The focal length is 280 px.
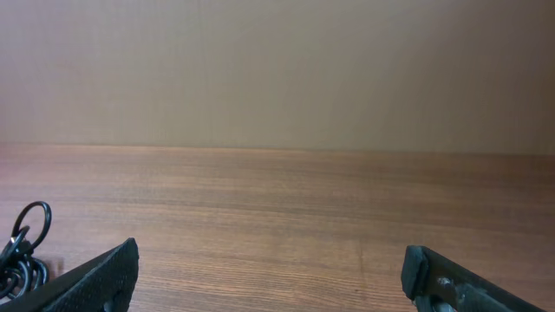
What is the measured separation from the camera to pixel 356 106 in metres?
0.579

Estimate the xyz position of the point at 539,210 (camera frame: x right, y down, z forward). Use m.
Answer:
(0.393, 0.082, 0.414)

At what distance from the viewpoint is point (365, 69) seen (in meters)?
0.547

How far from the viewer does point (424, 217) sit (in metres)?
0.408

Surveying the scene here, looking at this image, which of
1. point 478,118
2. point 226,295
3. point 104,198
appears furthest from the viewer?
point 478,118

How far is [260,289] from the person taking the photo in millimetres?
304

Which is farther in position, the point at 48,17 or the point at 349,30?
the point at 48,17

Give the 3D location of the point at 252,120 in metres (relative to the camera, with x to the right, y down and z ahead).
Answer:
(-0.048, -0.077, 0.617)

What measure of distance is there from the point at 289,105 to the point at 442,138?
33.0 centimetres

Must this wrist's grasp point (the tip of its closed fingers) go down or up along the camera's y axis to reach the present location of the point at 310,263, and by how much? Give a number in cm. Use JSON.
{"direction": "down", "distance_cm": 9.4}

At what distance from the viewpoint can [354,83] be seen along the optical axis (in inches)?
22.06

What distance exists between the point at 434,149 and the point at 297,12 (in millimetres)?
400

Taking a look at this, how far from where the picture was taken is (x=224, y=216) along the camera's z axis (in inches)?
16.56

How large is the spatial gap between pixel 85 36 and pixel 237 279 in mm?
591

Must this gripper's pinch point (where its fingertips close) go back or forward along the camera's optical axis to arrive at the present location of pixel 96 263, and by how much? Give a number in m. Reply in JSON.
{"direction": "back", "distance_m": 0.020}

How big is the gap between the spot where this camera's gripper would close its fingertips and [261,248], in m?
0.278

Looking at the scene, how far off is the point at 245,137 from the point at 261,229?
0.287m

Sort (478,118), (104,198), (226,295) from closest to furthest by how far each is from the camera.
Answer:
(226,295) → (104,198) → (478,118)

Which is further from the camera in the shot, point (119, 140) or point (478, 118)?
point (119, 140)

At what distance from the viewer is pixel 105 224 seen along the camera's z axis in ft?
1.343

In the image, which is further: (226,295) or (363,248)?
(363,248)

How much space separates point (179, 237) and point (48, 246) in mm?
172

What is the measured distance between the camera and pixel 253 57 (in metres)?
0.561

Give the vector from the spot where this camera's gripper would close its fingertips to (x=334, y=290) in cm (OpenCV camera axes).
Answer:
(6.4, 11.0, 20.4)

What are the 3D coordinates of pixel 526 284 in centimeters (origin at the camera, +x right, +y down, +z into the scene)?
(27.1, 13.9, 30.0)

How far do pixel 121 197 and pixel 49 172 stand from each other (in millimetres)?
221

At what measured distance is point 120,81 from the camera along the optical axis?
2.018 ft
